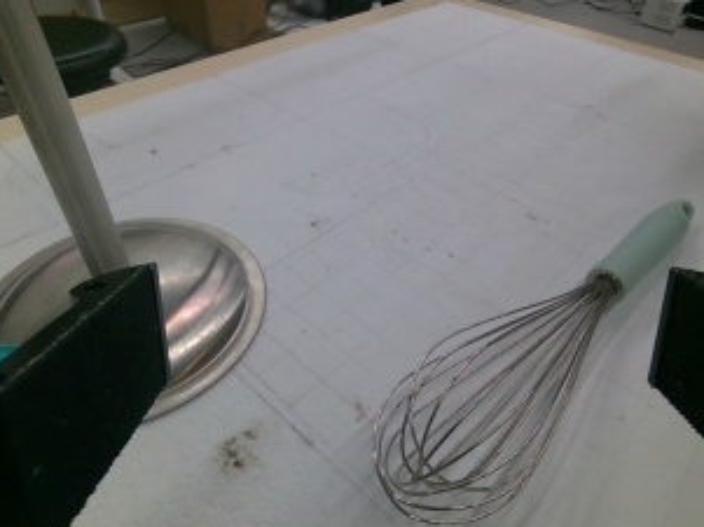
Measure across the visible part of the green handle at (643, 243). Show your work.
True size ≈ 2.1 cm
Endpoints: (631, 231), (657, 258)
Size in the image = √((657 − 631)² + (258 − 231)²) = 37 px
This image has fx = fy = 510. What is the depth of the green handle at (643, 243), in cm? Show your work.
Distance from the camera = focal length × true size / size in the image = 510 × 2.1 / 37 = 28.9 cm
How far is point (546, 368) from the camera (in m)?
0.250
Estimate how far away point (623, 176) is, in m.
0.386
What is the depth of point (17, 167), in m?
0.367
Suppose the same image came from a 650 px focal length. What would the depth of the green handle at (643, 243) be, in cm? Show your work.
Distance from the camera = focal length × true size / size in the image = 650 × 2.1 / 37 = 36.9 cm
